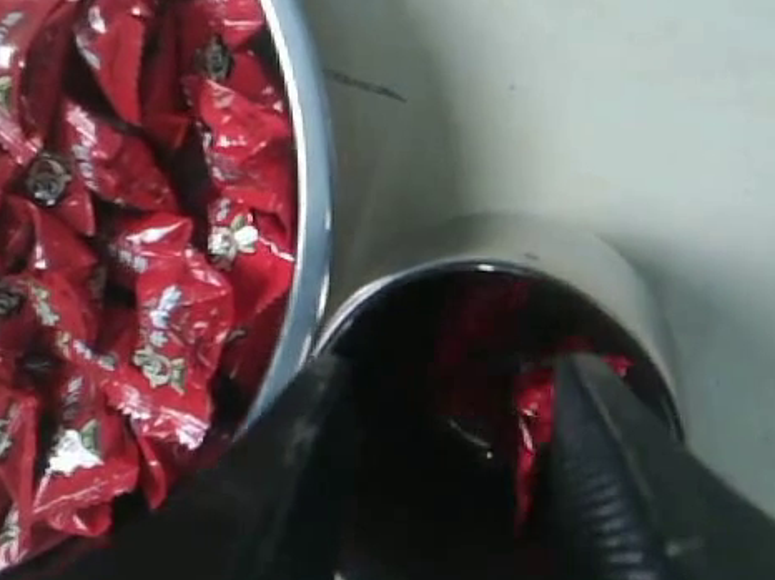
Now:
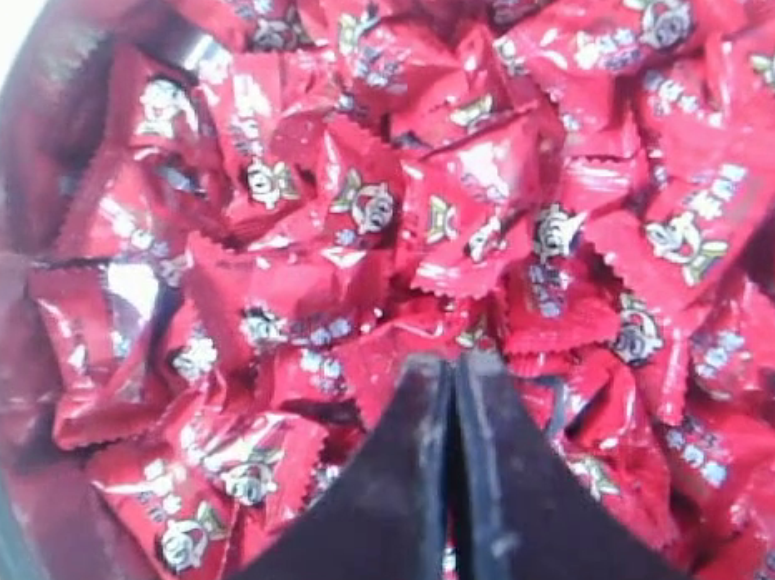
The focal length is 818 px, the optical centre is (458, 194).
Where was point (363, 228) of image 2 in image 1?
out of view
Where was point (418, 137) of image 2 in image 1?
out of view
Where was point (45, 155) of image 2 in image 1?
out of view
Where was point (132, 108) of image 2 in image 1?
out of view
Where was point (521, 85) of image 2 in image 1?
out of view
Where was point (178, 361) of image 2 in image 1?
out of view
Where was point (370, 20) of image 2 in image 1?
out of view
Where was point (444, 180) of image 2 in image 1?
out of view
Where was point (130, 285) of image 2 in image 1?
out of view
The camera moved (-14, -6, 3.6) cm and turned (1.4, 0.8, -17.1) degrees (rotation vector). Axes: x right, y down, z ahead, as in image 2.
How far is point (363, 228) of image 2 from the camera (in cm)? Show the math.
Match in image 1: out of view, so can't triangulate
Depth by eye ≈ 18.2 cm
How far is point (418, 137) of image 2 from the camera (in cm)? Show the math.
Match in image 1: out of view, so can't triangulate
Depth by eye ≈ 18.1 cm
